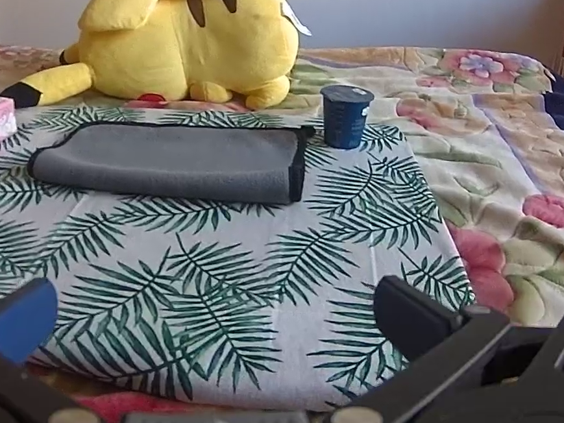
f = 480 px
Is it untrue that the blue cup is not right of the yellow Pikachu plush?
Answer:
Yes.
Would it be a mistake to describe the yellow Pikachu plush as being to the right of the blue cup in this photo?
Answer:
Yes.
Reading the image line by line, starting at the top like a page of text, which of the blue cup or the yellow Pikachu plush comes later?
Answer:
The blue cup.
